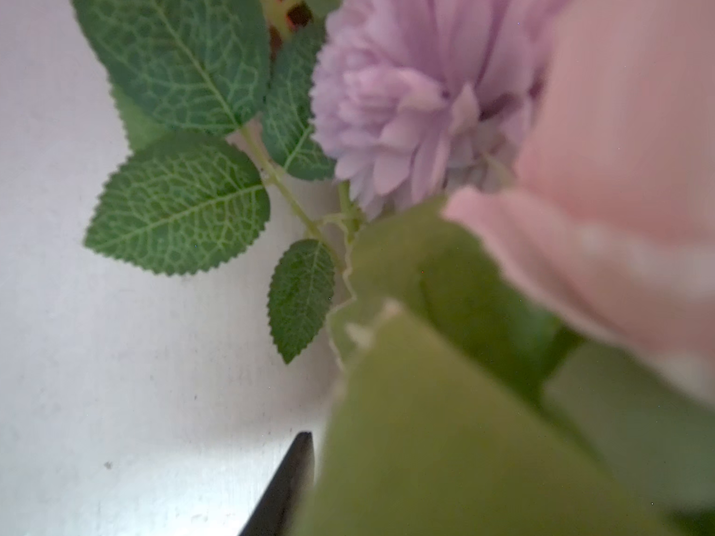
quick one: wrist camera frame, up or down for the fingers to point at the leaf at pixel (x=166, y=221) up
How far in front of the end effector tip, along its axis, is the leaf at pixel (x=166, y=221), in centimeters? roughly 2.5cm
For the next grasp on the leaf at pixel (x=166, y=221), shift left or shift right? left
